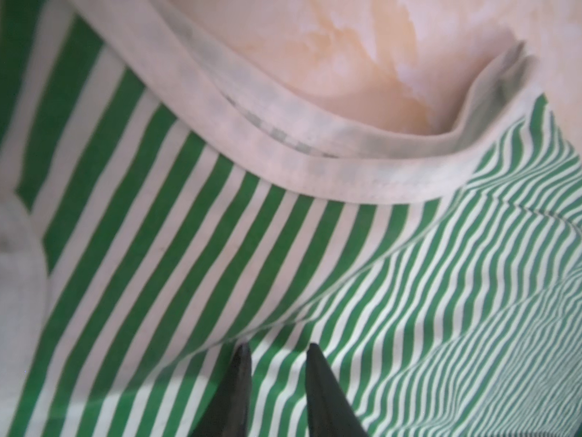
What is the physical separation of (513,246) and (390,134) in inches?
4.09

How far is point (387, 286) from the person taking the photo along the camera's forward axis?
0.368 ft

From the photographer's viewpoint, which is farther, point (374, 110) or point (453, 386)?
point (453, 386)

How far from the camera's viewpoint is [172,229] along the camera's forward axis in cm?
7.5

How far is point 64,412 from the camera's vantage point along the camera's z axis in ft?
0.257

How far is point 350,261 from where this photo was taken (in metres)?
0.099

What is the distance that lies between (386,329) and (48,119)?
5.64 inches

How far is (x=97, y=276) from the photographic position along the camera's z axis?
0.232 ft

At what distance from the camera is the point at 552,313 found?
0.566 feet

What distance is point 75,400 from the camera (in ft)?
0.258

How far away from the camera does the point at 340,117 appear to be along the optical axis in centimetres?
8.2

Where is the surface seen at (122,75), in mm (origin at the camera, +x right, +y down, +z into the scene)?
(-43, -34, 61)

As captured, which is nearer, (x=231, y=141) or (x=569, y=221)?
(x=231, y=141)

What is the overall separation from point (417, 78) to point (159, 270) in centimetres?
10.7

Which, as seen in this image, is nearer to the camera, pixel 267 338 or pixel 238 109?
pixel 238 109

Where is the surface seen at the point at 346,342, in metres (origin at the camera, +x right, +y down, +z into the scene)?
(0.025, 0.052, 0.112)

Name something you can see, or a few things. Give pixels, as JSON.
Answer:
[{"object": "white band", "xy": [277, 152]}]

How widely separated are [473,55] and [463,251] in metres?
0.079
